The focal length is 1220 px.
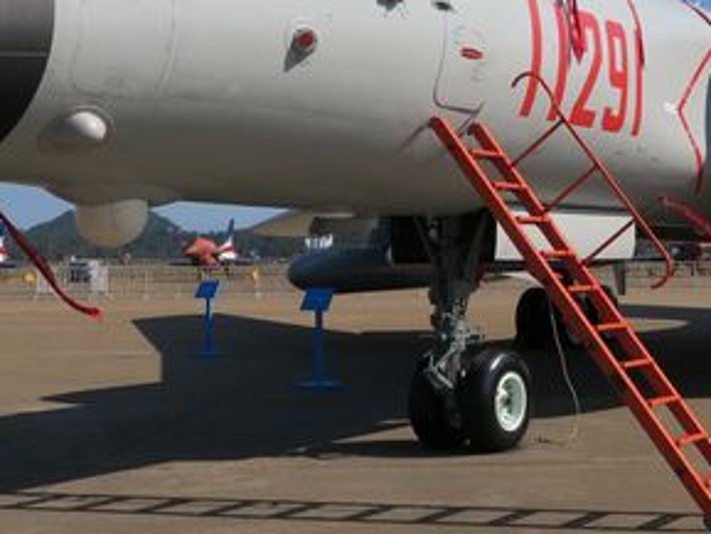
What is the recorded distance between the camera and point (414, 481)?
6908 millimetres

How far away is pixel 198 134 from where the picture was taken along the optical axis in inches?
222

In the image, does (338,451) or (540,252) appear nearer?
(540,252)

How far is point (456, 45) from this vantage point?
6.58 metres

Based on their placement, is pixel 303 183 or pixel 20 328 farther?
pixel 20 328

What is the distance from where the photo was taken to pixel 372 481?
275 inches

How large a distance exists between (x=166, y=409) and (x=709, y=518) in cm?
611

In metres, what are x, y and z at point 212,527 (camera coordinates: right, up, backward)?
(-0.63, -1.19, -6.03)

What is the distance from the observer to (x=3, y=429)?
9743 mm

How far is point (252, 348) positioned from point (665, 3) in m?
8.86

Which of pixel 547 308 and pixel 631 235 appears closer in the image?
pixel 631 235

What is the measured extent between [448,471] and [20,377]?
295 inches

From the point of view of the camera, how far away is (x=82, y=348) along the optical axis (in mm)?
17257

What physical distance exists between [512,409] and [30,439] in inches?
139

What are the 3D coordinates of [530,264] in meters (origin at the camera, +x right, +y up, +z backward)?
(0.95, 0.01, -6.58)

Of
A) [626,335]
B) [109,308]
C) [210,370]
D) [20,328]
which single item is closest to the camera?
[626,335]

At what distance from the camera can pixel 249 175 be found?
6189mm

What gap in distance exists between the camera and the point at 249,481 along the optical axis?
726 centimetres

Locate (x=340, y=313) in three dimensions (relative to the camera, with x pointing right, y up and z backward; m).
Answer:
(-0.24, -0.91, -25.41)

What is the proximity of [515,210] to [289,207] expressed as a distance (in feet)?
4.91

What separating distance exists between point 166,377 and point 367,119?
24.7ft

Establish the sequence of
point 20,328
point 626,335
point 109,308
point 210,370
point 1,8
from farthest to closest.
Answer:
point 109,308, point 20,328, point 210,370, point 626,335, point 1,8

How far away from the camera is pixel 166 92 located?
534 cm
